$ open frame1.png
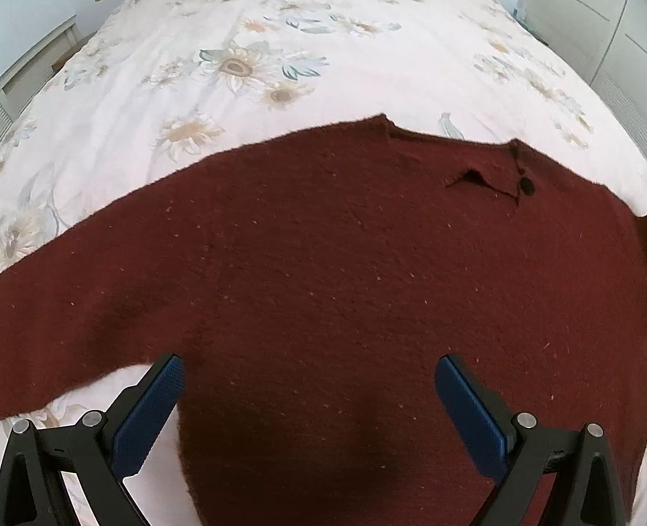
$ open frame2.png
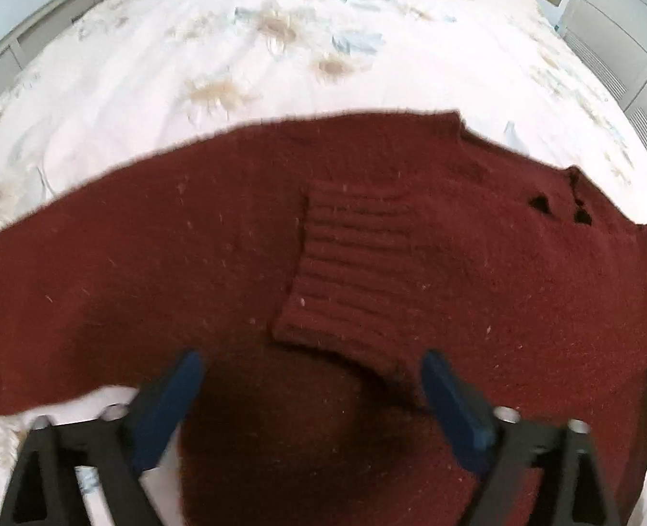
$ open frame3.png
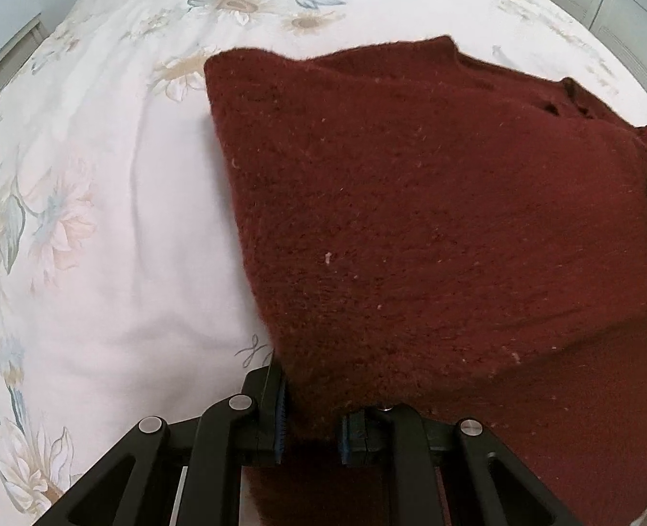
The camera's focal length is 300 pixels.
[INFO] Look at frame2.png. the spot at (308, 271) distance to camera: 12.9 cm
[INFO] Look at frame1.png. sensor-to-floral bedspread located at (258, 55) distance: 35.8 cm
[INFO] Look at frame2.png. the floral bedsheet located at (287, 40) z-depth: 22.1 cm
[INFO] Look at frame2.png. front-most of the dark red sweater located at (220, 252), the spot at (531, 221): The dark red sweater located at (220, 252)
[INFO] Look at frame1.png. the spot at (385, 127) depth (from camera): 25.7 cm
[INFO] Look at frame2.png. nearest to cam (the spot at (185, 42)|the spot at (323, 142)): The spot at (323, 142)
